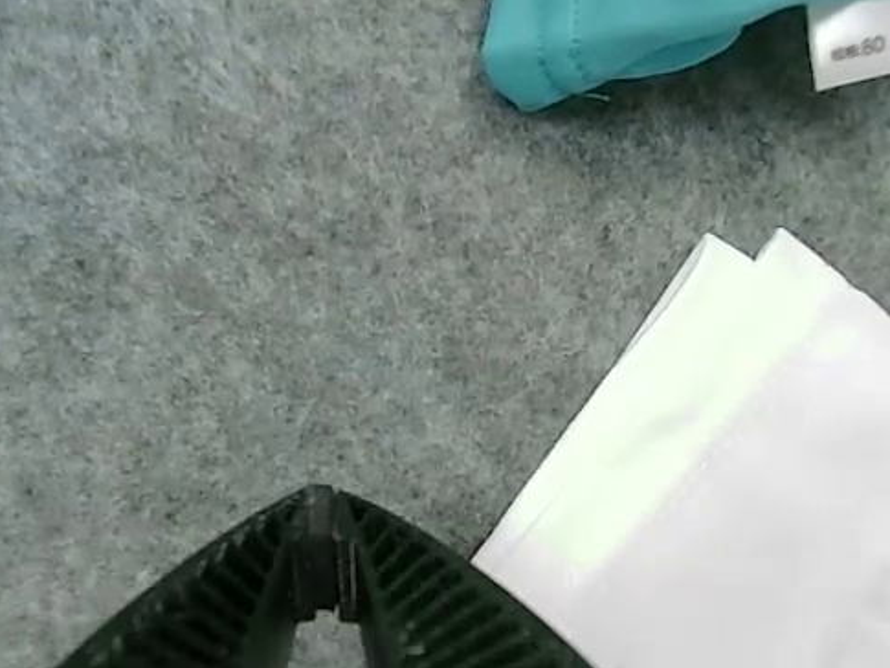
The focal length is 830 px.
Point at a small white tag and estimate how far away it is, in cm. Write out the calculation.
Position in the image: (854, 37)
Opposite edges: (852, 0), (862, 80)
Size in pixels = √((862 − 852)² + (80 − 0)²) = 81 px
Actual size ≈ 1.3 cm
Distance from the camera = focal length × actual size ÷ size in pixels = 830 × 1.3 ÷ 81 = 13.3 cm
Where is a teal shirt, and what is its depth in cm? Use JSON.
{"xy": [588, 13], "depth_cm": 14.9}
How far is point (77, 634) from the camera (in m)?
0.158
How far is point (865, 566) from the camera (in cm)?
17.1
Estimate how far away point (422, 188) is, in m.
0.170
